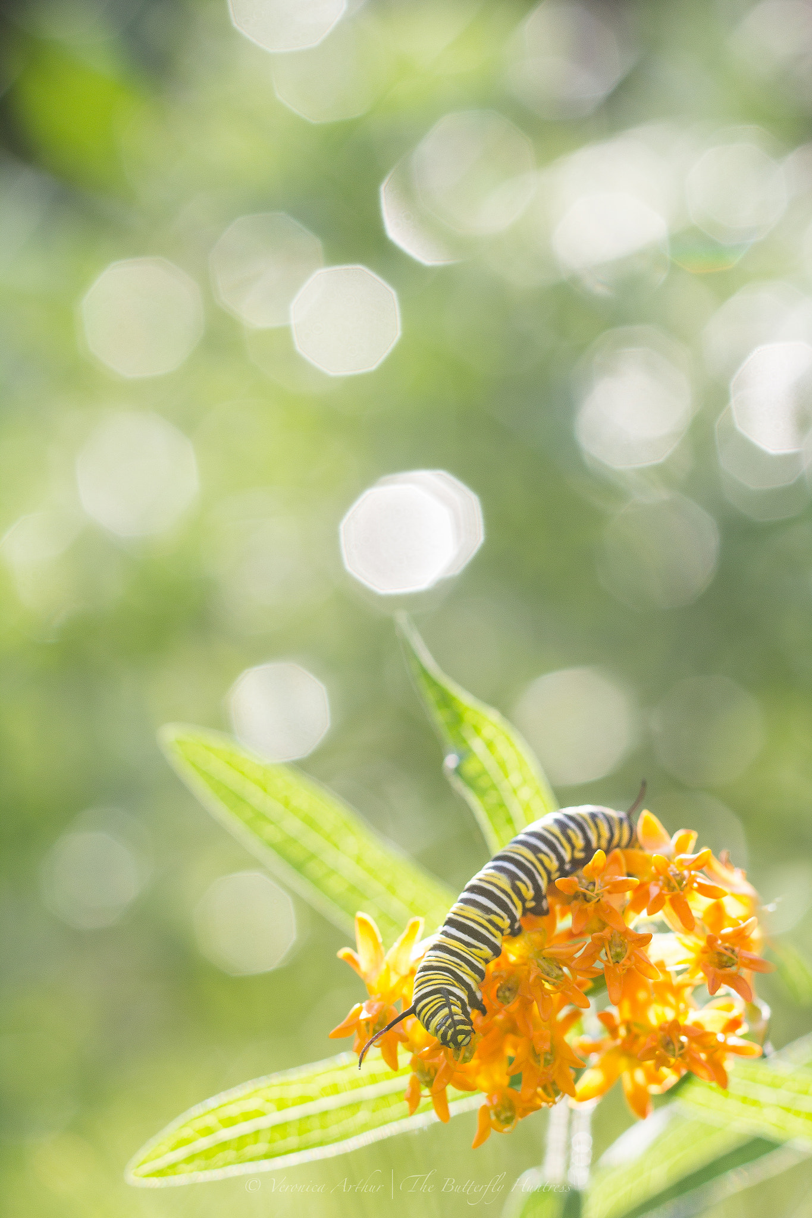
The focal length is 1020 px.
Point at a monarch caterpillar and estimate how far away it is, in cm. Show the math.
Location: (504, 912)
Edge pixels: (360, 1063), (643, 783)
Size in pixels = √((643 - 360)² + (1063 - 783)²) = 398 px
Actual size ≈ 4.6 cm
Distance from the camera = focal length × actual size / size in pixels = 1020 × 4.6 / 398 = 11.8 cm
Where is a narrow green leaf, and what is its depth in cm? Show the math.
Location: (286, 1121)
Edge pixels: (128, 1164), (476, 1096)
Size in pixels = √((476 - 128)² + (1164 - 1096)²) = 355 px
Actual size ≈ 4.8 cm
Distance from the camera = focal length × actual size / size in pixels = 1020 × 4.8 / 355 = 13.8 cm
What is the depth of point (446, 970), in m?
0.117
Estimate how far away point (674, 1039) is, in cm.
13.0
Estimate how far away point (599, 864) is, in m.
0.126
